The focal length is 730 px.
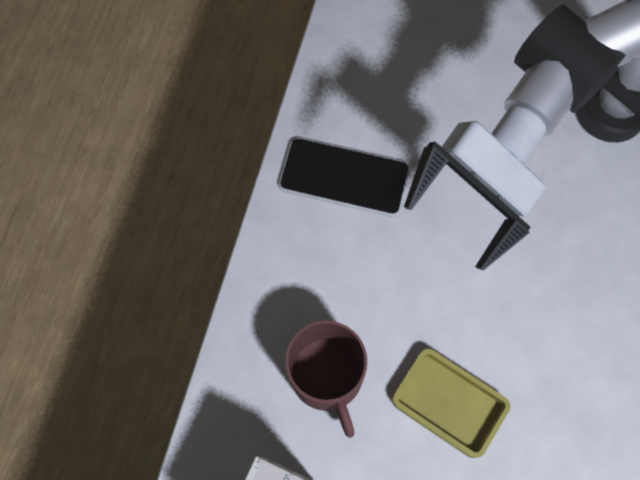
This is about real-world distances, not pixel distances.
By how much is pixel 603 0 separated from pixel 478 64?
204mm

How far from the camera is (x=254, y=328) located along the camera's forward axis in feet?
2.88

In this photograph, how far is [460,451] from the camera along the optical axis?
82.9 cm

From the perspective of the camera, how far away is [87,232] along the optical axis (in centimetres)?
156.2

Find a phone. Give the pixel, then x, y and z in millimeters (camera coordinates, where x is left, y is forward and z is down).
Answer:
[344, 177], at (-31, 927, -79)

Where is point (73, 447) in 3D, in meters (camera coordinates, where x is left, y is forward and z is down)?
(0.480, 1.428, 0.404)

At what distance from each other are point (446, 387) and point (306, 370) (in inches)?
6.44

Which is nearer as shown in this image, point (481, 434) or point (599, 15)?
point (599, 15)

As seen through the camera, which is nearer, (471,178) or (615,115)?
(471,178)

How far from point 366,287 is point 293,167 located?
179mm

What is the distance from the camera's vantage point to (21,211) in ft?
5.18

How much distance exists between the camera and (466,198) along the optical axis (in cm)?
92.5

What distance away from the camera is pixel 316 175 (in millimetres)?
928

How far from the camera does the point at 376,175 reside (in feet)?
3.04

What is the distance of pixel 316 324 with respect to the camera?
77.6cm

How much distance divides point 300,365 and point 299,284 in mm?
99

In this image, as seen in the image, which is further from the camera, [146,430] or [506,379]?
[146,430]

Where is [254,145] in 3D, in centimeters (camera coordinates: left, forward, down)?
(14.4, 162.0, -20.8)
